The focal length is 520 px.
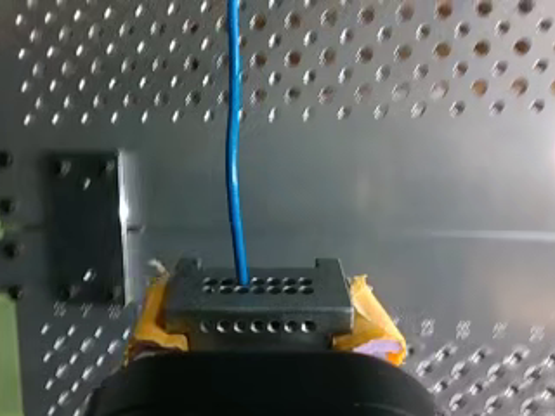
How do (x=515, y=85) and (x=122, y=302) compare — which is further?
(x=122, y=302)

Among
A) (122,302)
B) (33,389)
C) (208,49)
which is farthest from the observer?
(33,389)

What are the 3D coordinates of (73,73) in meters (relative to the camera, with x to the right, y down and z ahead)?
(-0.127, -0.084, 0.322)

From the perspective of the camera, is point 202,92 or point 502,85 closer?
point 502,85

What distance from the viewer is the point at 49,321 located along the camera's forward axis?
35.1 cm

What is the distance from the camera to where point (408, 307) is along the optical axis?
31.5 centimetres

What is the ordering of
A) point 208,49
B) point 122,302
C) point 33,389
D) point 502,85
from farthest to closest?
1. point 33,389
2. point 122,302
3. point 208,49
4. point 502,85

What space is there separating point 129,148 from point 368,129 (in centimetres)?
14.7

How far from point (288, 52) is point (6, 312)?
0.259 metres

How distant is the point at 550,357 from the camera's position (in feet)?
1.008

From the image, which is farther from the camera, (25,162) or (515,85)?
(25,162)

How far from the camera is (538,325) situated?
305 millimetres

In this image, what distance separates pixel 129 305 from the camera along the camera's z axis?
1.118 feet

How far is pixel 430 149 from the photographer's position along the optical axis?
299mm

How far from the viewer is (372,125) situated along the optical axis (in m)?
0.302

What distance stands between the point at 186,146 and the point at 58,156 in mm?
85

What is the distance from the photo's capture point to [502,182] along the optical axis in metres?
0.297

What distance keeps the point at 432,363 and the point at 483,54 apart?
0.585ft

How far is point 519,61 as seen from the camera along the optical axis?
286mm

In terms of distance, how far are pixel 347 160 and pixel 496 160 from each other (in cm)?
8.0

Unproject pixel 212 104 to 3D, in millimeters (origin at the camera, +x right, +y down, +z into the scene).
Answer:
(-39, -62, 313)

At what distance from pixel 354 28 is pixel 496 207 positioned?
127mm

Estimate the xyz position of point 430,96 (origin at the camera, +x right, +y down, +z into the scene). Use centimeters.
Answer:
(8.4, -6.1, 29.5)
